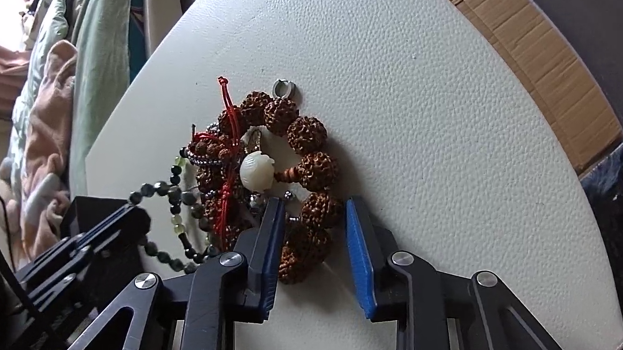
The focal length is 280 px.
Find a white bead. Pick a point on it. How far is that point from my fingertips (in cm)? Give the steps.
Where the fingertips would meet: pixel (313, 212), depth ≈ 12.9 cm
White bead: pixel (256, 171), depth ≈ 12.3 cm
Forward = object depth − fingertip depth = 12.3 − 12.9 = -0.6 cm
Right of the fingertips ≈ -2.5 cm
Down from the fingertips ≈ -2.0 cm
Straight-line distance = √(forward² + right² + down²) = √((-0.6)² + (-2.5)² + (-2.0)²) = 3.3 cm
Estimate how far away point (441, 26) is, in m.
0.111
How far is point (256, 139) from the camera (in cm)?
14.5
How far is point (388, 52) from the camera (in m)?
0.124
